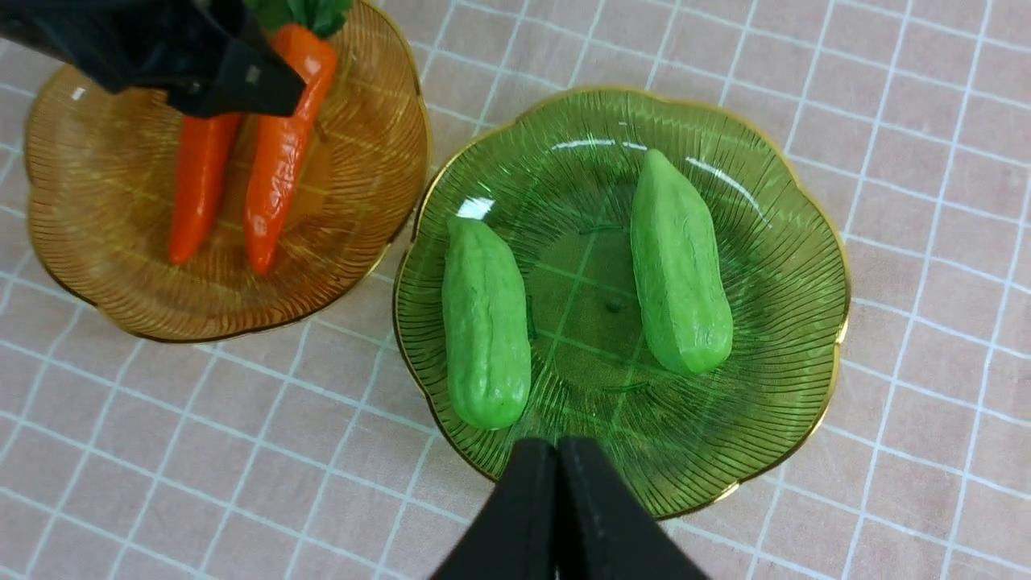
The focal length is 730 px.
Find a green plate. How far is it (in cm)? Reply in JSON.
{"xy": [693, 433], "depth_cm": 42.5}
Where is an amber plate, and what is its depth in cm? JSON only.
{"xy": [101, 139], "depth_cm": 46.7}
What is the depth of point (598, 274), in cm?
45.6
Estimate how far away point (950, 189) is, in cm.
45.8
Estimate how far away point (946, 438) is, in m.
0.421
